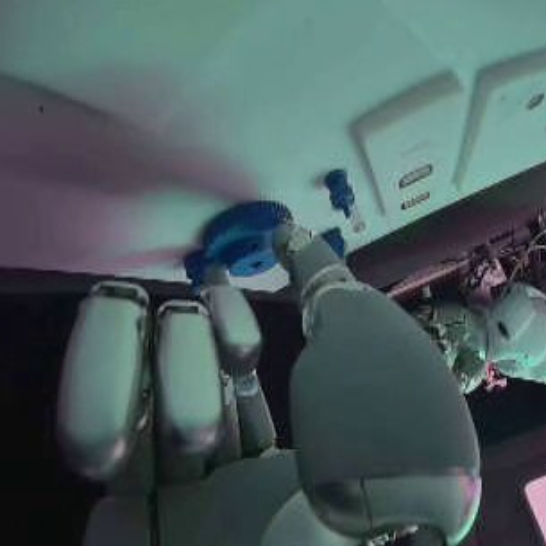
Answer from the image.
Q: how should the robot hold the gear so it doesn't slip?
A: pinch it gently but firmly by its edges
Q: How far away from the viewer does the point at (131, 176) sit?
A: 86mm.
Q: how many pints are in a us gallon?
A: 8 pints
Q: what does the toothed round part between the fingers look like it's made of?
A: blue plastic
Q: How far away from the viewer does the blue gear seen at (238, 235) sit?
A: 134mm.
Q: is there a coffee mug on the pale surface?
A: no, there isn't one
